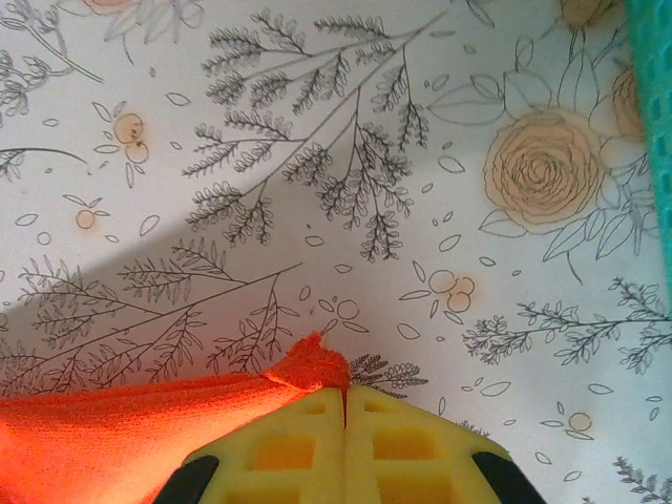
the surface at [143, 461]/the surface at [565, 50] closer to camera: the surface at [565, 50]
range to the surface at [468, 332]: 15 cm
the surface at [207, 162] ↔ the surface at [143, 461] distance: 12 cm
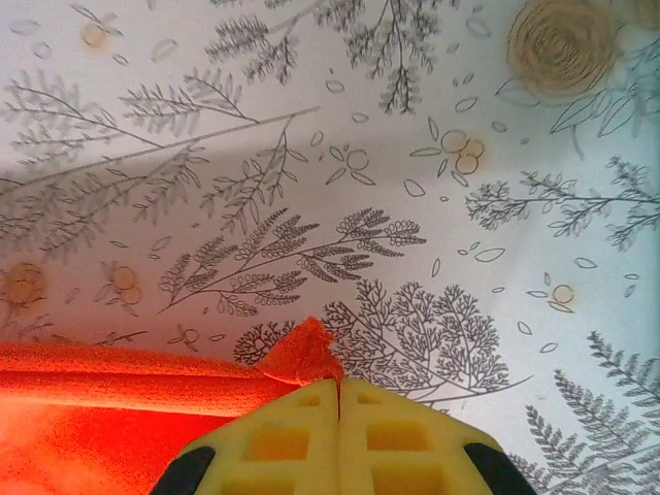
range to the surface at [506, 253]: 15 cm
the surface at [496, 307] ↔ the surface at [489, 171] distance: 5 cm
